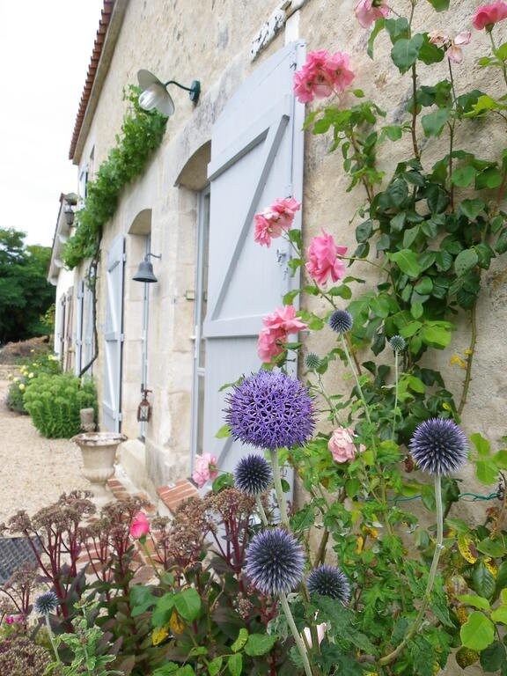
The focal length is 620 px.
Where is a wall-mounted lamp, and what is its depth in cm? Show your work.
Position in the image: (161, 92)
Opposite edges: (143, 91), (198, 96)
Span in pixels = √((198 - 143)² + (96 - 91)²) = 55 px
Real span ≈ 36.3 cm
Distance from the camera = focal length × real span / span in pixels = 620 × 36.3 / 55 = 409.2 cm
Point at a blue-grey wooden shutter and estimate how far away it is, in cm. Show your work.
Position in the image: (232, 246)
Opposite edges: (222, 468), (282, 49)
Span in pixels = √((282 - 222)² + (468 - 49)²) = 423 px
Real span ≈ 214.4 cm
Distance from the camera = focal length × real span / span in pixels = 620 × 214.4 / 423 = 314.3 cm
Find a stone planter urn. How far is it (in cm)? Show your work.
Position in the image: (99, 459)
Opposite edges: (98, 432), (101, 503)
Span in pixels = √((101 - 98)² + (503 - 432)²) = 71 px
Real span ≈ 53.3 cm
Distance from the camera = focal length × real span / span in pixels = 620 × 53.3 / 71 = 465.4 cm
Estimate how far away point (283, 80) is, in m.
2.838
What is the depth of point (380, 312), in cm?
217.0
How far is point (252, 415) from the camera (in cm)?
166.7
